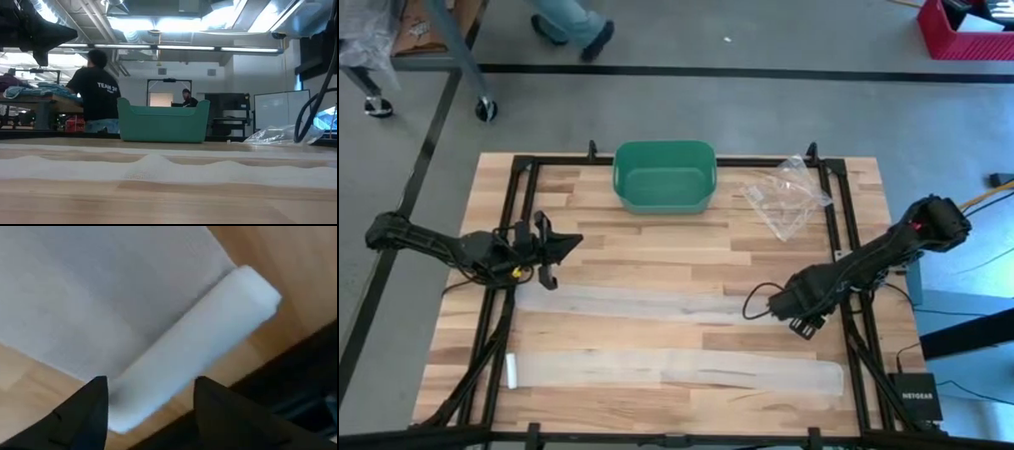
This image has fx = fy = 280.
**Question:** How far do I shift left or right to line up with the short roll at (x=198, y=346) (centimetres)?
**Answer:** 1.5 cm right.

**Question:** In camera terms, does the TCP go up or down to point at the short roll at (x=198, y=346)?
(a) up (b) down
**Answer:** a

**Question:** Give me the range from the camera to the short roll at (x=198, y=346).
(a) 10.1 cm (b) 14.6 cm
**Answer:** a

